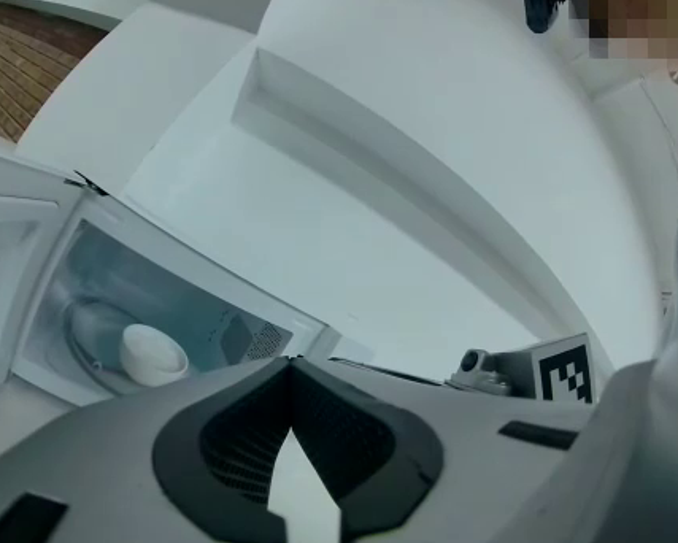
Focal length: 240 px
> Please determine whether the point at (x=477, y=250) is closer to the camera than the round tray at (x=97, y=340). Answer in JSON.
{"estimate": false}
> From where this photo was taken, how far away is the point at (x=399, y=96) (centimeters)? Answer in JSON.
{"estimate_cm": 50.5}
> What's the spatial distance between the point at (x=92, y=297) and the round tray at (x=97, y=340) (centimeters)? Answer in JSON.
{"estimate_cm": 11.1}
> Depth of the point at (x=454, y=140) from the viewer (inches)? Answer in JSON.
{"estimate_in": 22.0}
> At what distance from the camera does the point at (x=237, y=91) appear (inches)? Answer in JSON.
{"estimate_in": 17.7}
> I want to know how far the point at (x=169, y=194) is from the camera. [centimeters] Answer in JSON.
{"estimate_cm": 46.1}
